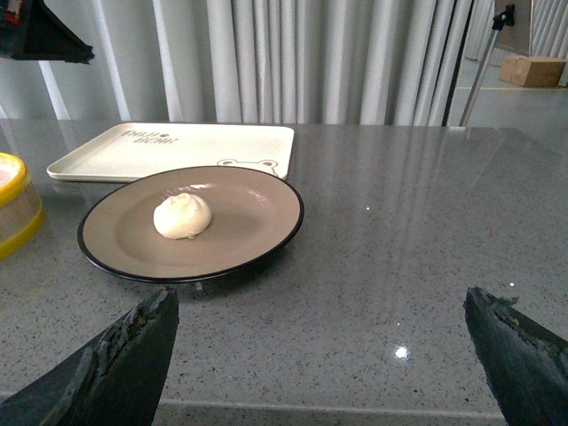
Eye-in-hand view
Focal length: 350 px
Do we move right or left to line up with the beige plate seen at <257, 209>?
left
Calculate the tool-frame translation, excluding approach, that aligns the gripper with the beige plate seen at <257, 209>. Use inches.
Go 1.6 in left and 5.0 in down.
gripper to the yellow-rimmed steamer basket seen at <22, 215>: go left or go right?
Pretty sure it's left.
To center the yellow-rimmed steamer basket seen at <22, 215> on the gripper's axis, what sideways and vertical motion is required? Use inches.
It's 12.0 in left and 5.0 in down.
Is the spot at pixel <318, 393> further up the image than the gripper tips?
No.
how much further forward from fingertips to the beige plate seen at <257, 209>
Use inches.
The beige plate seen at <257, 209>: 11.2 in.
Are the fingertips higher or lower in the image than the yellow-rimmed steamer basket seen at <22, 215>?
The fingertips are lower in the image.
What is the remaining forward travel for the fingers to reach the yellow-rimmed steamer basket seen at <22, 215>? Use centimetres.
About 26.6 cm.
